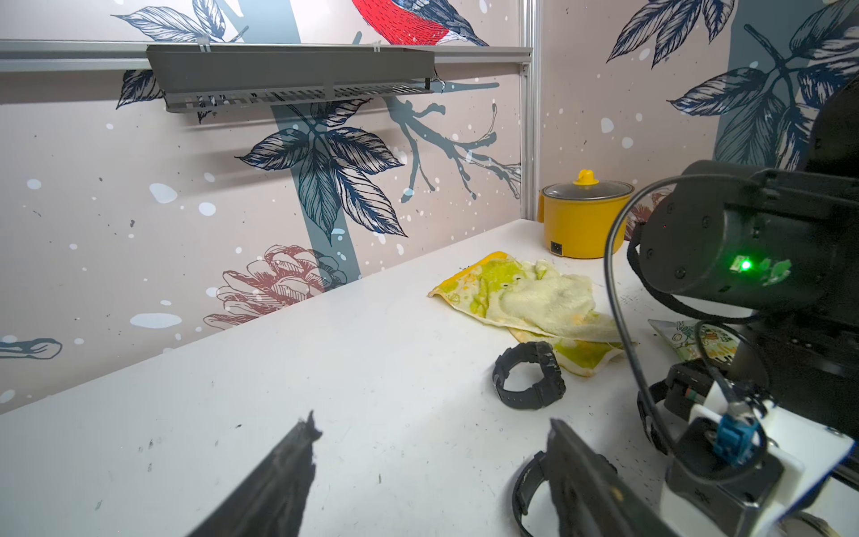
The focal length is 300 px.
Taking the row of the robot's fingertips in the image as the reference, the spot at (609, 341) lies above it.
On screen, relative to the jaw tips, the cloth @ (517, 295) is higher.
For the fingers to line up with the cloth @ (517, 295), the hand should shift 14.9 centimetres to the right.
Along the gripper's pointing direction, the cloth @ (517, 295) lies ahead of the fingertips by 36.0 centimetres.
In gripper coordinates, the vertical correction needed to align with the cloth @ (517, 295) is 18.3 centimetres down.
